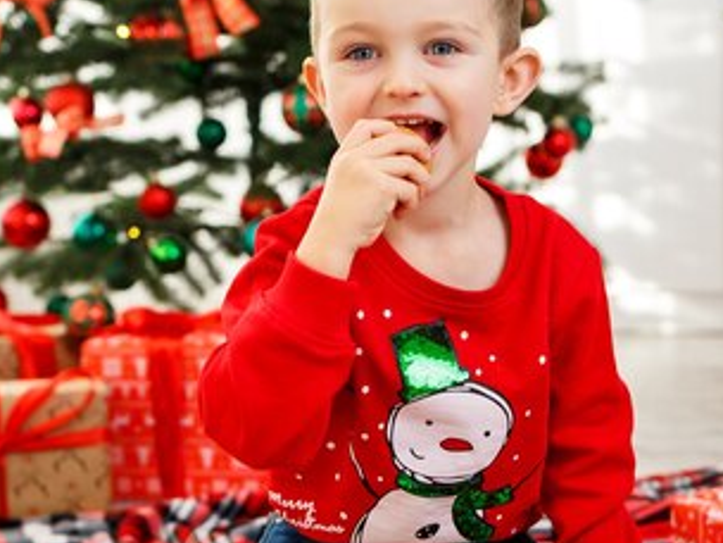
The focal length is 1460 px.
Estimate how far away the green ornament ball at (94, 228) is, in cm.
195.5
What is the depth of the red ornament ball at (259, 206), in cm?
196.6
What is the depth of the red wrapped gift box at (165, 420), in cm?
186.3
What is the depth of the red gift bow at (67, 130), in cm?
194.8
